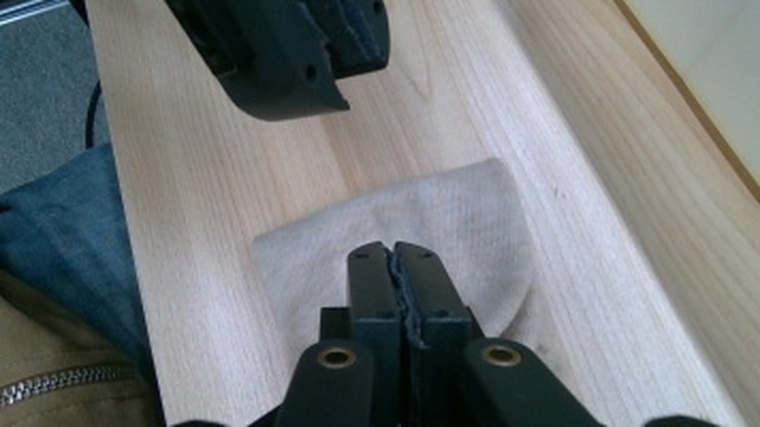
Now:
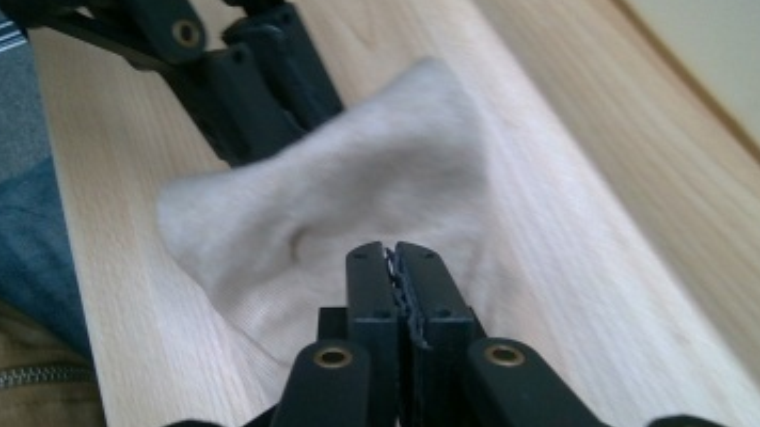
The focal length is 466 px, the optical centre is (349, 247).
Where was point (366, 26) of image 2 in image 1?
[425, 78]
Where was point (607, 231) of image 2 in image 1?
[638, 304]
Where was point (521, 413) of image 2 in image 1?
on the gripper
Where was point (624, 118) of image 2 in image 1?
[663, 195]
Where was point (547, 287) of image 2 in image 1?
[579, 352]
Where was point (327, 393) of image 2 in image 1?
on the gripper
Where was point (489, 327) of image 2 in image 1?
hidden
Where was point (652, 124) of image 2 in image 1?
[689, 204]
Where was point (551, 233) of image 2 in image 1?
[586, 301]
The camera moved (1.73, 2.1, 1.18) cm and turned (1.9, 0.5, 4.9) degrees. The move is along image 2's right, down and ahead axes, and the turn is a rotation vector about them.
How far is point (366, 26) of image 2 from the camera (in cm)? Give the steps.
In image 1: (425, 78)
Lens distortion: small
Without the rotation = (425, 78) rotated by (-1.9, -0.5, -4.9) degrees = (406, 90)
Parallax in y = 90 - 26 = 64 px
Pixels from centre = 90 - 247 = -157 px
Depth = (focal length * move down - pixels from centre * move ahead) / parallax = (466 * 2.1 - (-157) * 1.18) / 64 = (978.6 - (-185.26)) / 64 = 1163.86 / 64 = 18.2 cm
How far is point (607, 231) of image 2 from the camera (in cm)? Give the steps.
In image 1: (638, 304)
Lens distortion: small
Without the rotation = (638, 304) rotated by (-1.9, -0.5, -4.9) degrees = (638, 295)
Parallax in y = 295 - 231 = 64 px
Pixels from centre = 295 - 247 = 48 px
Depth = (focal length * move down - pixels from centre * move ahead) / parallax = (466 * 2.1 - 48 * 1.18) / 64 = (978.6 - 56.64) / 64 = 921.96 / 64 = 14.4 cm
